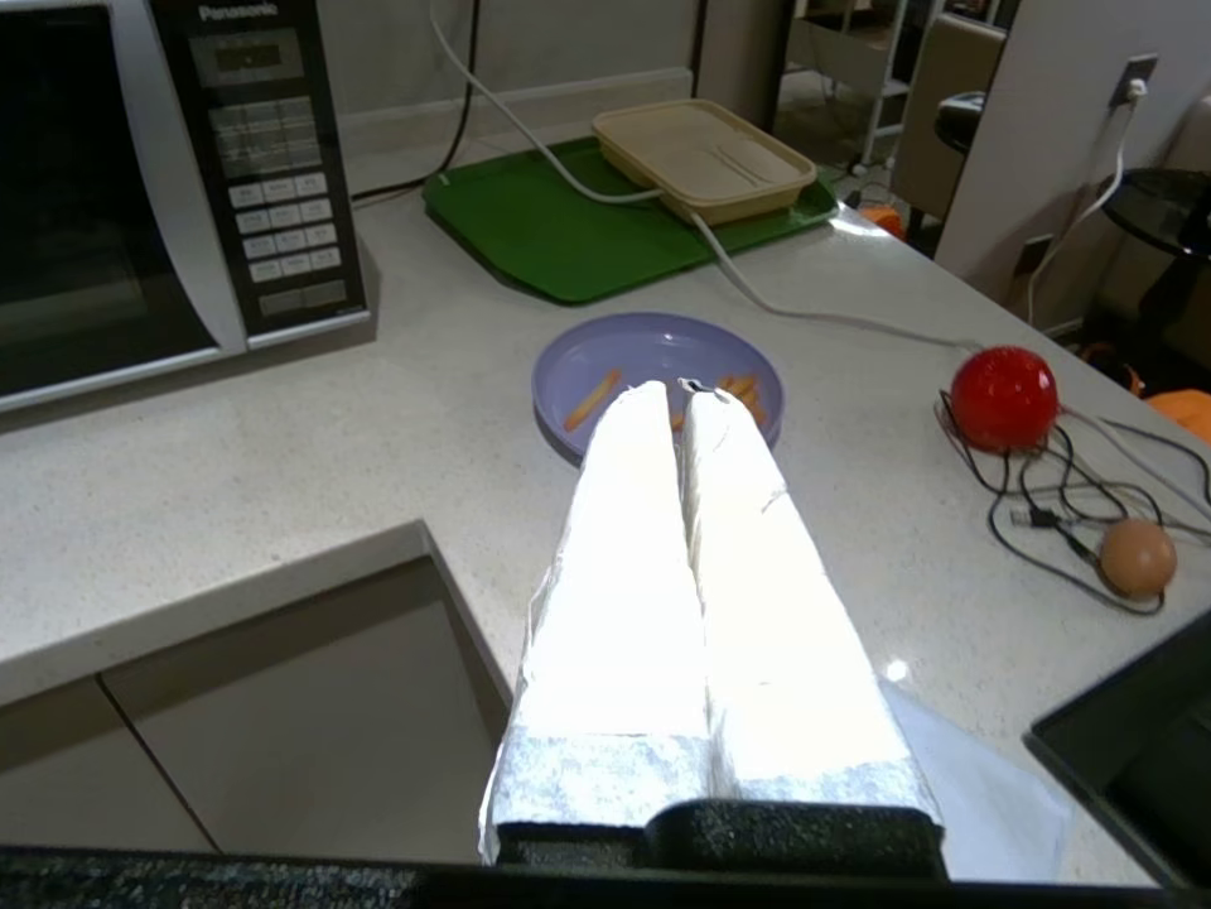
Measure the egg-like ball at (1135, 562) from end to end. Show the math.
Actual span ≈ 5.5 cm
Edge pixels: (1124, 598), (1149, 521)
Span in pixels = √((1149 − 1124)² + (598 − 521)²) = 81 px
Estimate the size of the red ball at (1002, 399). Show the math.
Actual span ≈ 8.7 cm
Edge pixels: (987, 347), (1018, 453)
Span in pixels = √((1018 − 987)² + (453 − 347)²) = 110 px
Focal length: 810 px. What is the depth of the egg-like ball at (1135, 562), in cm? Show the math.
Distance from the camera = focal length × actual span / span in pixels = 810 × 5.5 / 81 = 55.0 cm
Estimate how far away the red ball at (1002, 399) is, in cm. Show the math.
Distance from the camera = focal length × actual span / span in pixels = 810 × 8.7 / 110 = 64.1 cm
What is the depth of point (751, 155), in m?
0.969
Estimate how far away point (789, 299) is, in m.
0.810
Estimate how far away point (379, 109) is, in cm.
96.7
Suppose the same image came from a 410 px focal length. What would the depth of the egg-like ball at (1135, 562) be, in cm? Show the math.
Distance from the camera = focal length × actual span / span in pixels = 410 × 5.5 / 81 = 27.8 cm
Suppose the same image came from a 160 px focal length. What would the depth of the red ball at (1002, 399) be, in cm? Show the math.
Distance from the camera = focal length × actual span / span in pixels = 160 × 8.7 / 110 = 12.7 cm
